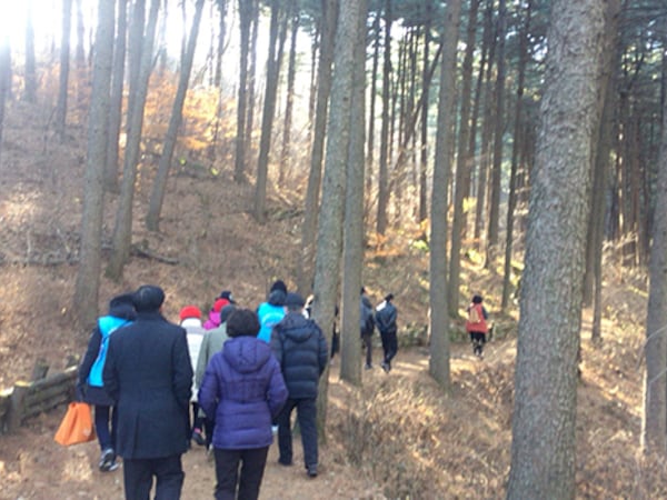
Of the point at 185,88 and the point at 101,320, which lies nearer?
the point at 101,320

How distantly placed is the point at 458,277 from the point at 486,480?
10751 mm

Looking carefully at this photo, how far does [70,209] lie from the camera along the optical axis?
21.0m

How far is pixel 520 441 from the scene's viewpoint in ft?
21.7

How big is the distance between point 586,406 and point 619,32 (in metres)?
9.76

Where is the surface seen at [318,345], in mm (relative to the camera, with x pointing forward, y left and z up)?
(7203, 154, -986)

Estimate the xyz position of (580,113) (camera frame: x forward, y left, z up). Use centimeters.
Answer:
(640, -231, 127)

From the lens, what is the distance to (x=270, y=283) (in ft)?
69.7

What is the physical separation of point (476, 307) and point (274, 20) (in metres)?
13.3

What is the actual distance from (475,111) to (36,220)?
14694mm

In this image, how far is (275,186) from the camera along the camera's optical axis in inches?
1175

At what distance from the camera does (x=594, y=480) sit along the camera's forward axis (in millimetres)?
11921

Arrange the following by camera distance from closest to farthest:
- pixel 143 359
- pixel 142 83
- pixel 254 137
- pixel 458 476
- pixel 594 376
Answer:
pixel 143 359, pixel 458 476, pixel 142 83, pixel 594 376, pixel 254 137

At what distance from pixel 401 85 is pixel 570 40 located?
2357 centimetres

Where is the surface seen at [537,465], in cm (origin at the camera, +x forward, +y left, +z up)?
(650, -193, -203)

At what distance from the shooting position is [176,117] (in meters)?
19.8

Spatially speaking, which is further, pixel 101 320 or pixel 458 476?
pixel 458 476

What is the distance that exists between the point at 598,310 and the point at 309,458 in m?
18.3

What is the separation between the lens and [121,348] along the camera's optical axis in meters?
5.16

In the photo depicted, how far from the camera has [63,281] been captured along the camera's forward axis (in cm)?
1564

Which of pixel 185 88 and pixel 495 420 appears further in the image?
pixel 185 88

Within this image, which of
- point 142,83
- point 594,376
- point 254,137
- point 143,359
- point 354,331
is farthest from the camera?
point 254,137

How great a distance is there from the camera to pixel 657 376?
41.5 feet
